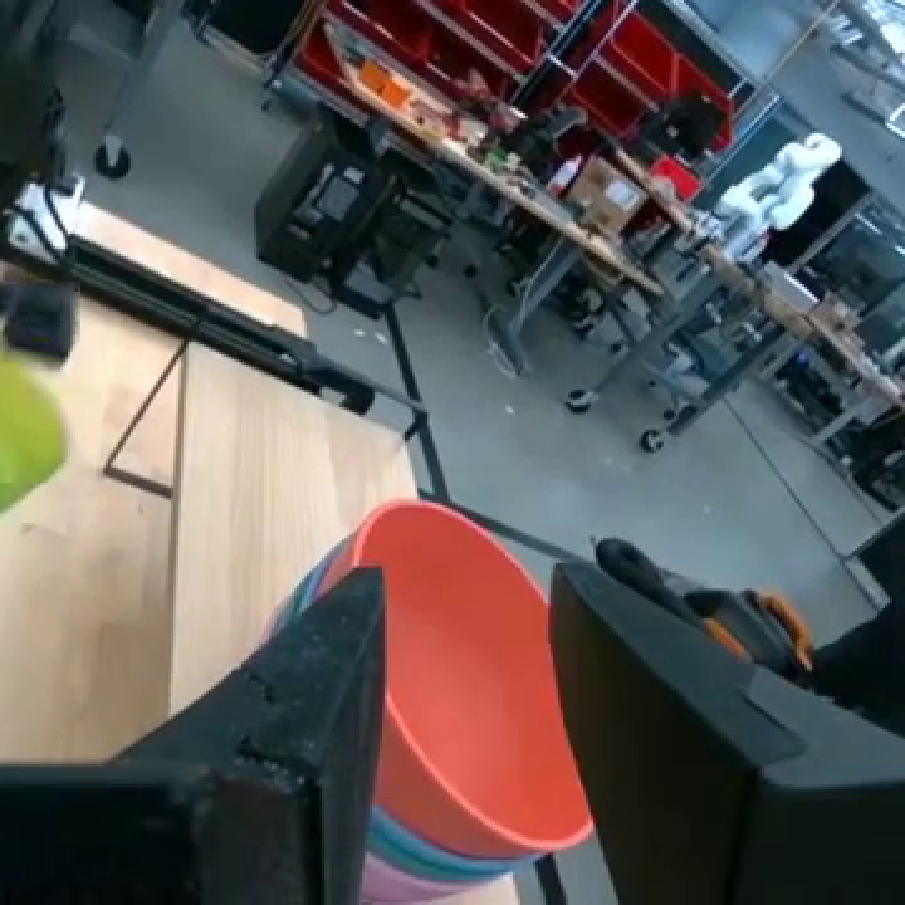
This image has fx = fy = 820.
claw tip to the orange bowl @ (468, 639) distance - 26.4 cm
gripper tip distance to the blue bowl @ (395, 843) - 20.6 cm
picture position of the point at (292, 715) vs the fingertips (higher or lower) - lower
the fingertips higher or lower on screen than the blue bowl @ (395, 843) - higher
